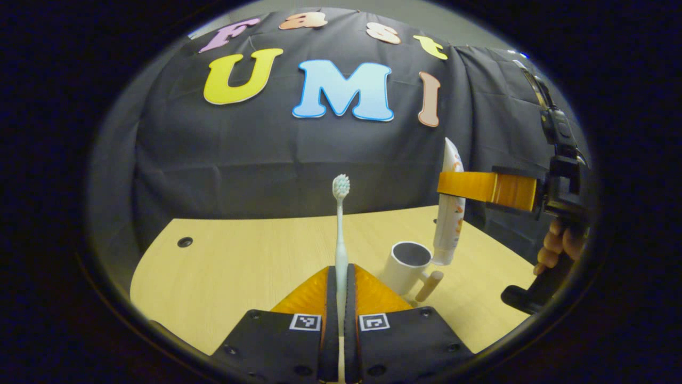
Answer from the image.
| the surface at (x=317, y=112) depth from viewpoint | 59.4 cm |
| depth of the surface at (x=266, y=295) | 27.5 cm |
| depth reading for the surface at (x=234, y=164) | 58.6 cm |
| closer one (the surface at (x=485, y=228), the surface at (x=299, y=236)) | the surface at (x=299, y=236) |
